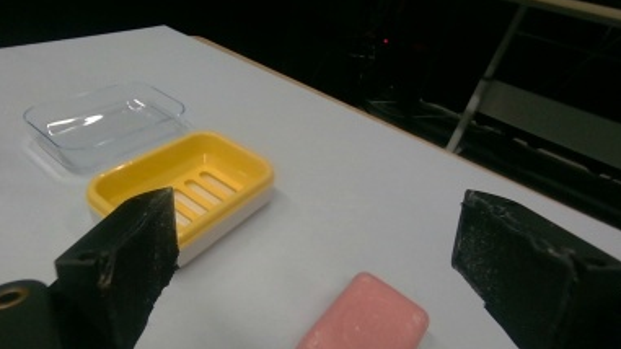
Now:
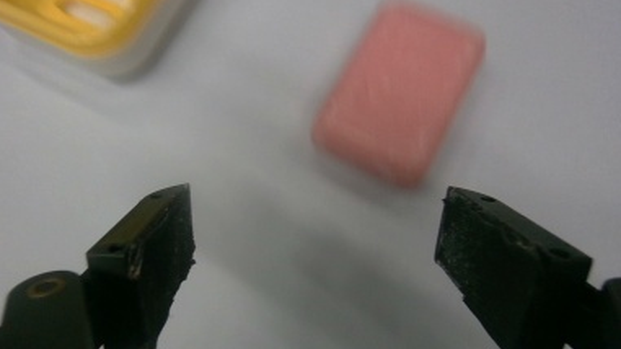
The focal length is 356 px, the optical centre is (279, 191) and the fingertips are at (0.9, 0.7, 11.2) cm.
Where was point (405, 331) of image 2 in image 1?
out of view
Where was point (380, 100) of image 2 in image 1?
[351, 341]
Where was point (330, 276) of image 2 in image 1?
out of view
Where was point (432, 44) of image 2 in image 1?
[391, 309]
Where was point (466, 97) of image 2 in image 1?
out of view
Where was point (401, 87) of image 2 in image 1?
[367, 334]
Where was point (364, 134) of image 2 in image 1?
out of view
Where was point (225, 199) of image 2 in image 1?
out of view
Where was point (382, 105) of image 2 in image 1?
[352, 345]
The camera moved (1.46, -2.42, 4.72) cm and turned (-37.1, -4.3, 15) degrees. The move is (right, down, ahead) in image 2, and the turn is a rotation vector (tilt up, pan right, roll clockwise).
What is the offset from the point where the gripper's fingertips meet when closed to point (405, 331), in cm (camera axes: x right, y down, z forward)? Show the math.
Same point in image 1: out of view, so can't triangulate
Depth ≈ 15.4 cm
Right of the camera = (x - centre x) × depth / focal length = (405 - 279) × 15.4 / 356 = 5.5 cm
Down from the camera = (y - centre y) × depth / focal length = (331 - 191) × 15.4 / 356 = 6.1 cm
From the fingertips = (right, down, depth) - fingertips = (5.5, 6.1, 15.4) - (0.9, 0.7, 11.2) = (4.6, 5.4, 4.2) cm
Between the fingers? no
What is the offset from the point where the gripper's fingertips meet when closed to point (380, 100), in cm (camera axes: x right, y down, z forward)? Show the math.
Same point in image 1: (351, 341)
Lens distortion: small, but the parallax is too slight for a reliable depth
Depth ≈ 14.8 cm
Right of the camera = (x - centre x) × depth / focal length = (380 - 279) × 14.8 / 356 = 4.2 cm
Down from the camera = (y - centre y) × depth / focal length = (100 - 191) × 14.8 / 356 = -3.8 cm
From the fingertips = (right, down, depth) - fingertips = (4.2, -3.8, 14.8) - (0.9, 0.7, 11.2) = (3.3, -4.5, 3.6) cm
Between the fingers? no
